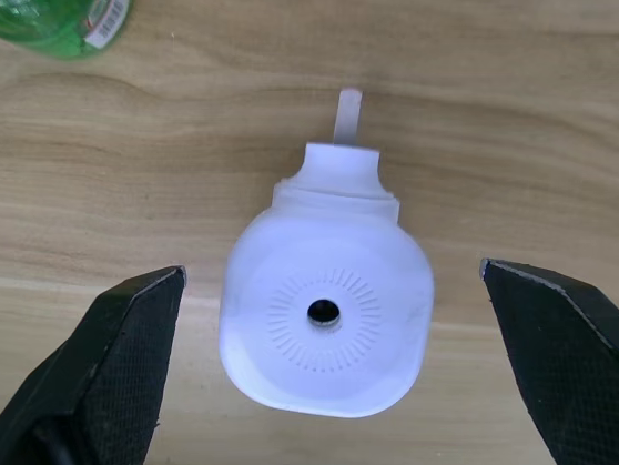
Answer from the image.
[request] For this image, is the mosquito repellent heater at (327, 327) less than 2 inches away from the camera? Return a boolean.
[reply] False
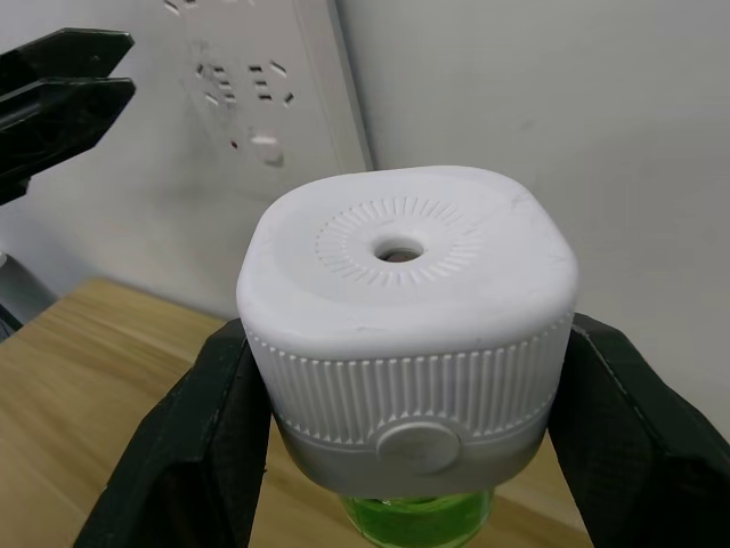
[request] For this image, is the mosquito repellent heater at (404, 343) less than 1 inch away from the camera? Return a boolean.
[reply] False
